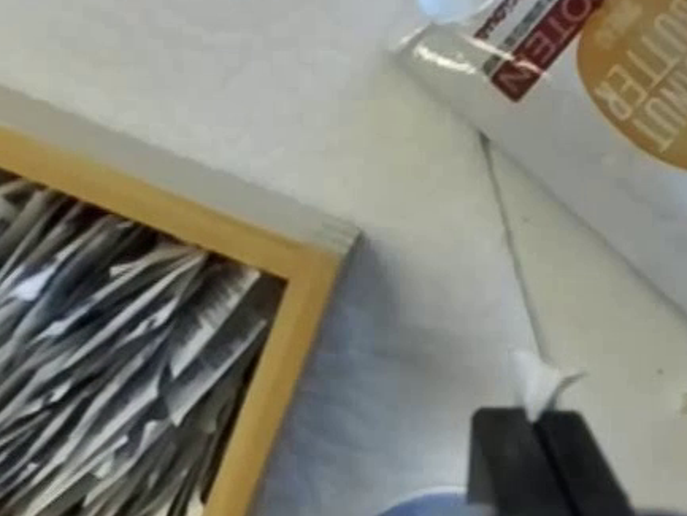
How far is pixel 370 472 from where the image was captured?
0.920 feet

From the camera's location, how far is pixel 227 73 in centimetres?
27.2

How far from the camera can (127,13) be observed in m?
0.272

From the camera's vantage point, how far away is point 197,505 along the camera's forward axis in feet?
0.745

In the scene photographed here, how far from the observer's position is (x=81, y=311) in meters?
0.219

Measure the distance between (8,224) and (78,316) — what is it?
23 mm

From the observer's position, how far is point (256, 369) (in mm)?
219

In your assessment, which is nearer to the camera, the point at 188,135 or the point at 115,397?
the point at 115,397

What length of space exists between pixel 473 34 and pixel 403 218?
0.143 ft

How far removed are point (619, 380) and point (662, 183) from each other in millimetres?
48

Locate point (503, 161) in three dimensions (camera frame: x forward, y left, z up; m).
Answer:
(0.271, -0.037, 0.022)

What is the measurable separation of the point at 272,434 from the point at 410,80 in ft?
0.304

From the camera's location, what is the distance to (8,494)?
227 millimetres

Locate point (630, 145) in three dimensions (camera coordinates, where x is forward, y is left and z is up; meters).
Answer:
(0.258, -0.062, 0.024)

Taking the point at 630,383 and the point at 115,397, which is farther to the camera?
the point at 630,383

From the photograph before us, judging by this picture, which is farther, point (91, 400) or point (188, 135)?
point (188, 135)

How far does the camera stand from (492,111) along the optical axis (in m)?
0.263
